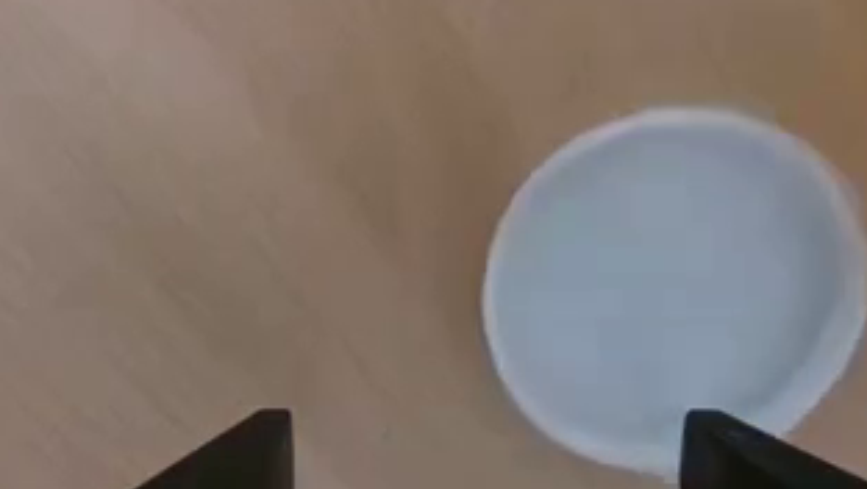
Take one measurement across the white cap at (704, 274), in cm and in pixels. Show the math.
Real size ≈ 5.0 cm
Edges: (493, 364), (853, 211)
Size in pixels = sqrt((853 - 493)^2 + (364 - 211)^2) = 391 px
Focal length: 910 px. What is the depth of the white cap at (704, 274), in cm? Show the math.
Depth = focal length * real size / size in pixels = 910 * 5.0 / 391 = 11.6 cm
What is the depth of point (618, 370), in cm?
12.3
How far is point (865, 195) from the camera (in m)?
0.11
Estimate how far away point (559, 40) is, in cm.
10.8
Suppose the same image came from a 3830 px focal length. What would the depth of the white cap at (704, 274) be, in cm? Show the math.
Depth = focal length * real size / size in pixels = 3830 * 5.0 / 391 = 49.0 cm
